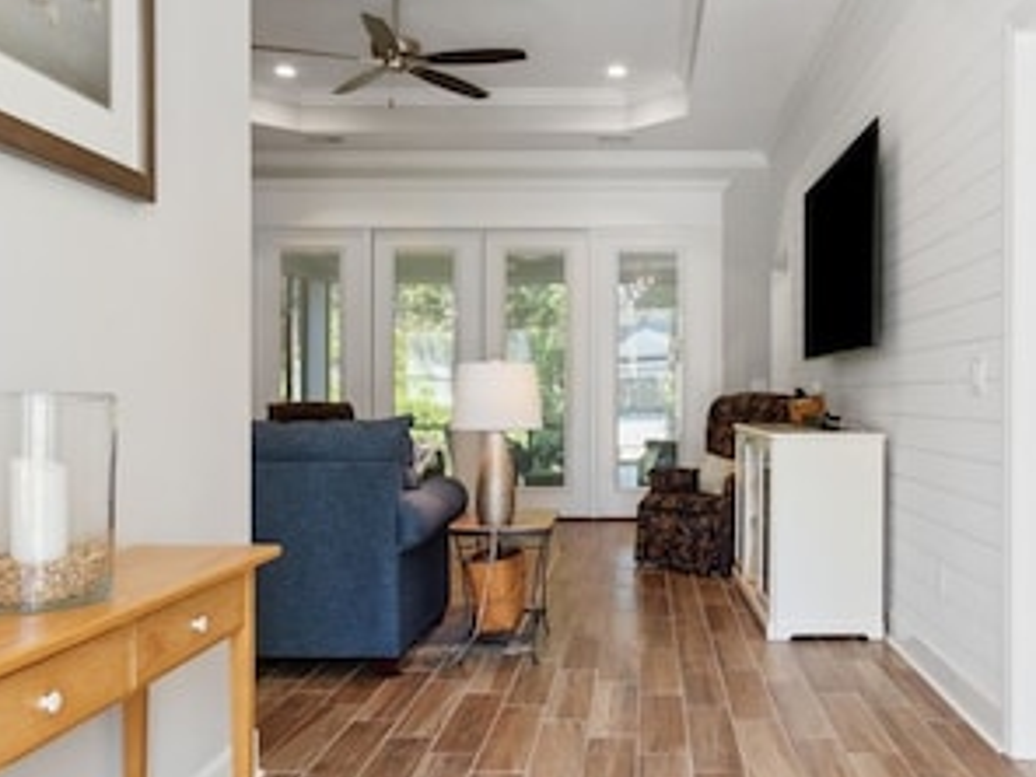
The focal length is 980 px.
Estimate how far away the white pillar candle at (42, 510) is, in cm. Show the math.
Edges: (39, 457), (38, 564)
Actual span ≈ 15.9 cm
Span in the image = √((39 − 38)² + (564 − 457)²) = 107 px
Depth = focal length × actual span ÷ span in the image = 980 × 15.9 ÷ 107 = 145.6 cm
